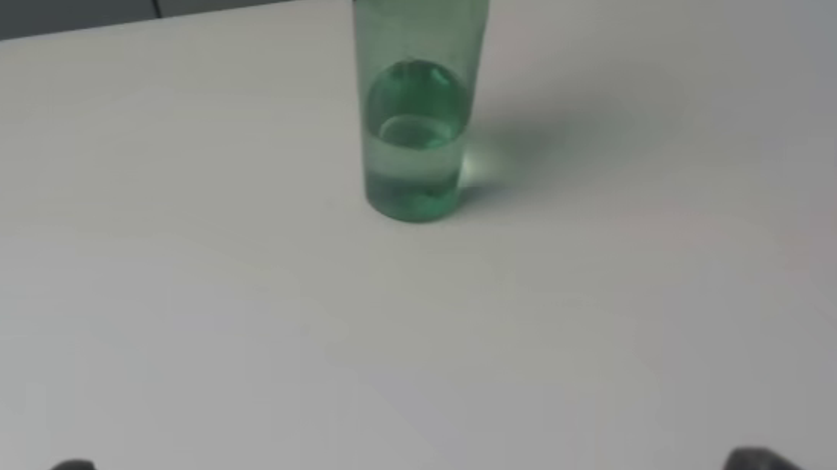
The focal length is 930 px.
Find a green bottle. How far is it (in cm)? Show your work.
Location: (421, 8)
Opposite edges: (357, 57), (479, 57)
Apparent size = 479 - 357 = 122 px
Actual size: about 6.0 cm
Distance from the camera = focal length * actual size / apparent size = 930 * 6.0 / 122 = 45.7 cm
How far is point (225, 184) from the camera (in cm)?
56.2
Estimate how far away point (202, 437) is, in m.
0.47
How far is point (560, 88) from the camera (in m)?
0.61
